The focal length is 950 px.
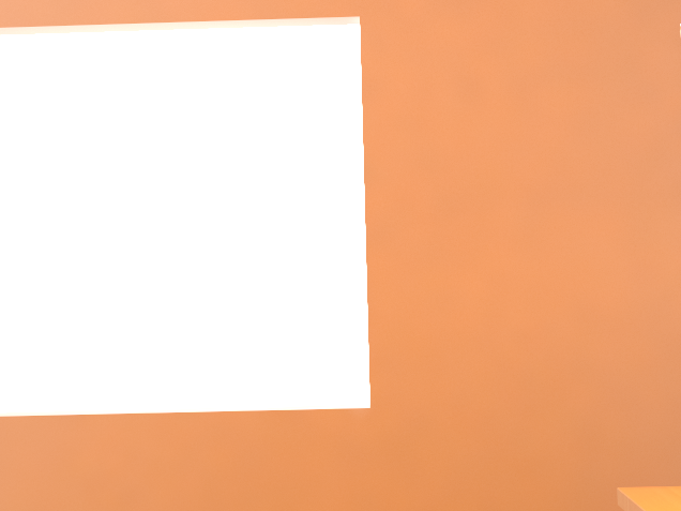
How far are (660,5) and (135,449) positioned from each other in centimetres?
237

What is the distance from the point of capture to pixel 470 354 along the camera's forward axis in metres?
3.26

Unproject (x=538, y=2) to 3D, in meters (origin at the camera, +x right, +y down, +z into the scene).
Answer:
(0.69, -0.88, 3.28)

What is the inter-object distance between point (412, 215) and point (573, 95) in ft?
2.29

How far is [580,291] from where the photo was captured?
3.25 metres

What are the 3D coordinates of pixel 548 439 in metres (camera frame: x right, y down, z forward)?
(0.70, 0.62, 3.24)

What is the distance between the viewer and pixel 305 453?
3264 millimetres

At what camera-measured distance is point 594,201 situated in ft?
10.7

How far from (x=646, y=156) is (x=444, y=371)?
1013mm

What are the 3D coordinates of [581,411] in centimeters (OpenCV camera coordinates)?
(82, 53, 324)

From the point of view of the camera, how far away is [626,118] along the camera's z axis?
128 inches

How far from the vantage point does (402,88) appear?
10.8ft

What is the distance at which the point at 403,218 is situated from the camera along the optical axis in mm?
3275

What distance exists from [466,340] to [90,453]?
1340 mm

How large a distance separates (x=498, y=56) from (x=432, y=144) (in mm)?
387

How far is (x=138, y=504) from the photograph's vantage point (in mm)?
3274

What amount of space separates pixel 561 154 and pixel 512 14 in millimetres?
521

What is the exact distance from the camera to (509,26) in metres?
3.28
